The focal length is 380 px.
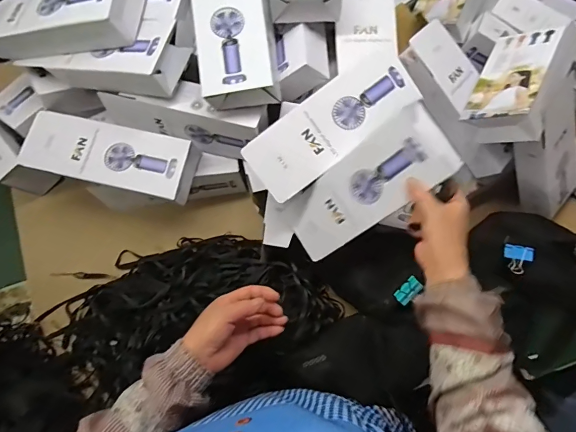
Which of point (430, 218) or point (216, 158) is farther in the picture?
point (216, 158)

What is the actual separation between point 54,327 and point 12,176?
0.860 ft

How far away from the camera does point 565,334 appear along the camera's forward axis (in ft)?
2.032

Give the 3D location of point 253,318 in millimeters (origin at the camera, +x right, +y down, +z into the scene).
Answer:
(-44, 137, 520)

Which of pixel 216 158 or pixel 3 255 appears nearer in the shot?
pixel 216 158

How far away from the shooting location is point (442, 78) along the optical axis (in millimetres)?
581

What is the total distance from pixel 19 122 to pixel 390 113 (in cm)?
59.7

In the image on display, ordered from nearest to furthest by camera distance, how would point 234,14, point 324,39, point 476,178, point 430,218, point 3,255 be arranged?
point 430,218 → point 234,14 → point 324,39 → point 476,178 → point 3,255

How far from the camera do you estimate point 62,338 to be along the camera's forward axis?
66.9 cm

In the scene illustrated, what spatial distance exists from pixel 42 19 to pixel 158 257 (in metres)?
0.390

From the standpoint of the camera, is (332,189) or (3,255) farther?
(3,255)

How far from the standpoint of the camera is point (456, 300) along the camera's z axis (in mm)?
396

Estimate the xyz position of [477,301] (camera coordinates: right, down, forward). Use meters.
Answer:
(0.202, 0.091, 0.396)

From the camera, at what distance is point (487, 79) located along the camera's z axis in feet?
1.839

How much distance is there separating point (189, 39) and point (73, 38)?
0.157 metres

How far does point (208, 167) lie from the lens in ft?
2.155

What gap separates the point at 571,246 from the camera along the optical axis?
1.950 ft

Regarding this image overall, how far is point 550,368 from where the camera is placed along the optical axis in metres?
0.615

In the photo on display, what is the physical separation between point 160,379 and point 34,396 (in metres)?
0.305

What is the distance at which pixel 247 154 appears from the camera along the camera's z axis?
1.767ft

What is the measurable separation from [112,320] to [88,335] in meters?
0.046

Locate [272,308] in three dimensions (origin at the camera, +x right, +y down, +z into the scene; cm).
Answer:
(-1.9, 12.2, 51.1)

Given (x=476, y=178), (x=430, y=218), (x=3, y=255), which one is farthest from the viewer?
(x=3, y=255)
